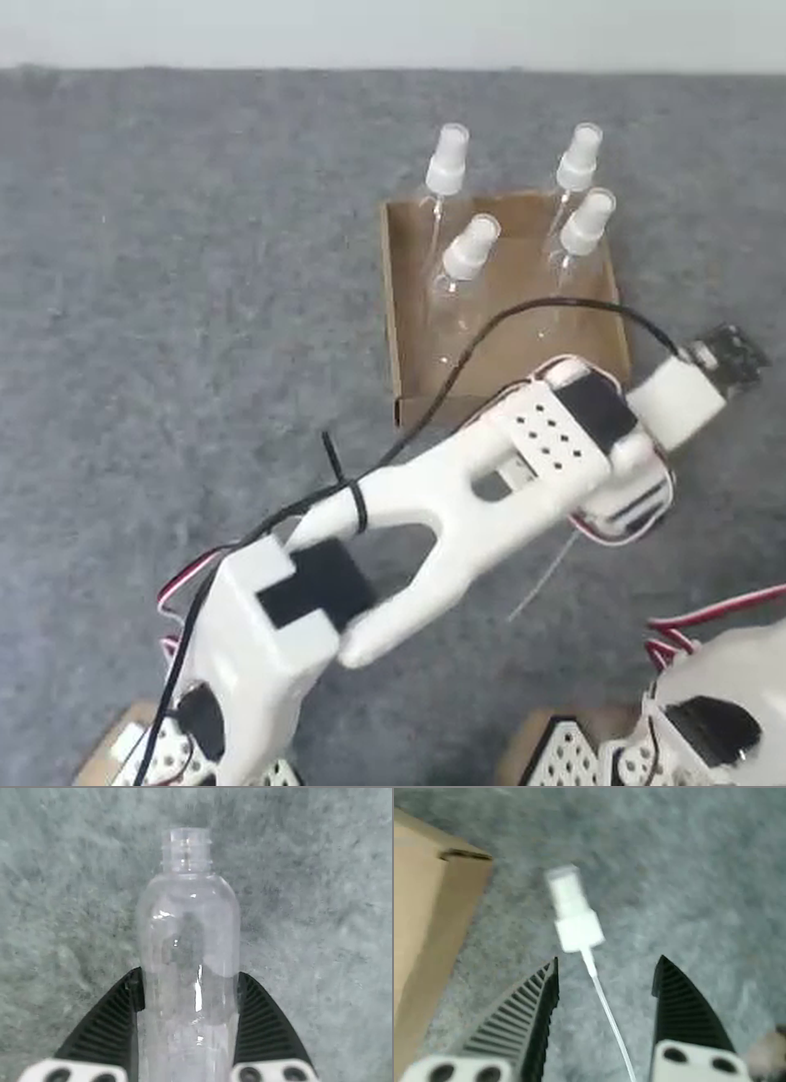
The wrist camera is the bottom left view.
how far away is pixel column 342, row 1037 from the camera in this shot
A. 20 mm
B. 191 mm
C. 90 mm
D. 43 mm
B
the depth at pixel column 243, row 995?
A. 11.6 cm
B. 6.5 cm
A
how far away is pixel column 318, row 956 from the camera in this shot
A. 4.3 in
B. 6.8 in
B
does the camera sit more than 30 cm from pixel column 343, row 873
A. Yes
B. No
B
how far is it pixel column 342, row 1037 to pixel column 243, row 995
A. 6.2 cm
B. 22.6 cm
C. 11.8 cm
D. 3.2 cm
C
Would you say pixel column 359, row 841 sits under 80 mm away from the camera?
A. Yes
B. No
B
